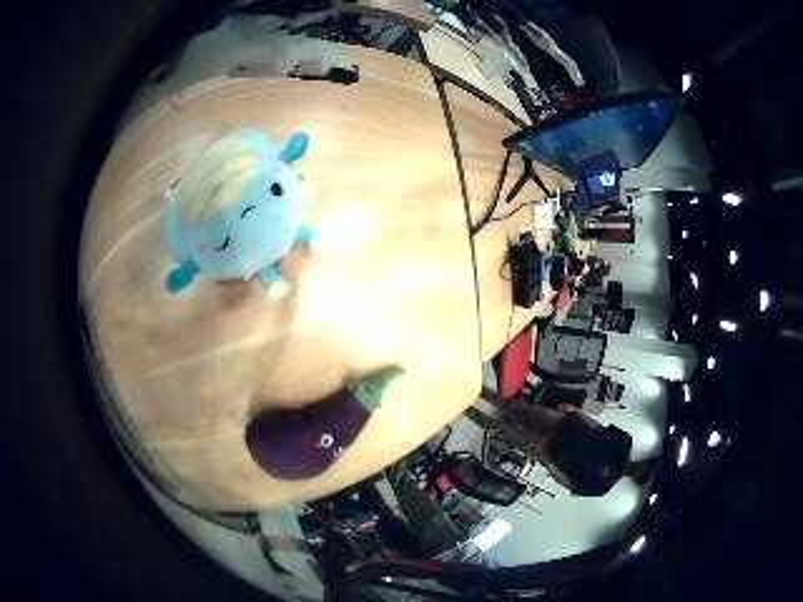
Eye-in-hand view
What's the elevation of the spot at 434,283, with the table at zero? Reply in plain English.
Relative to the table, the height of the spot at 434,283 is 0.000 m.
